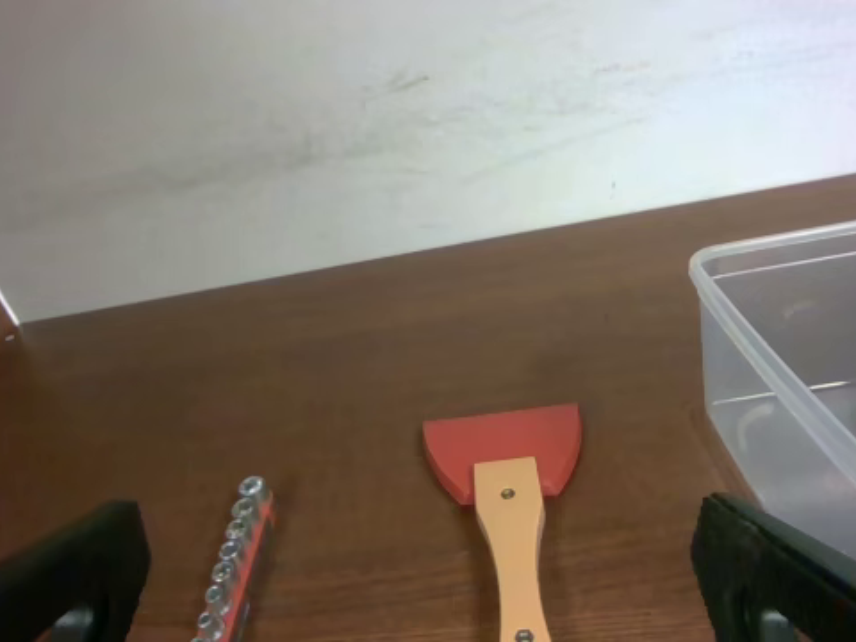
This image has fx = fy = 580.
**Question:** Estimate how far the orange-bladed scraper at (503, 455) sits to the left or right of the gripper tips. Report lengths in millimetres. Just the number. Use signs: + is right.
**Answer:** +45

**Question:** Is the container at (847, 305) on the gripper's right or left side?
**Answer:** right

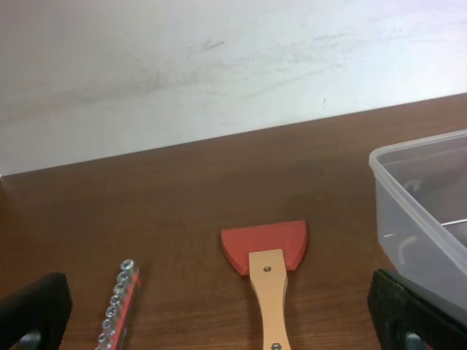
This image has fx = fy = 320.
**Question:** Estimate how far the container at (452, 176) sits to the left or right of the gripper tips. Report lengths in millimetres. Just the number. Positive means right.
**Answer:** +217

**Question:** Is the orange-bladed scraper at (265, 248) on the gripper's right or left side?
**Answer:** right

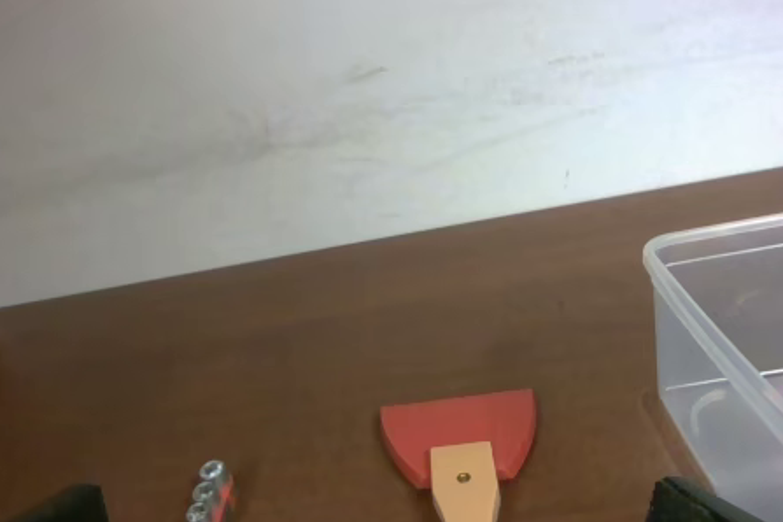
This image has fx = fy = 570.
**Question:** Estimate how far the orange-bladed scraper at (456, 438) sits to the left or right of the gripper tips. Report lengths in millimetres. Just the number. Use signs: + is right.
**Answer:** +43

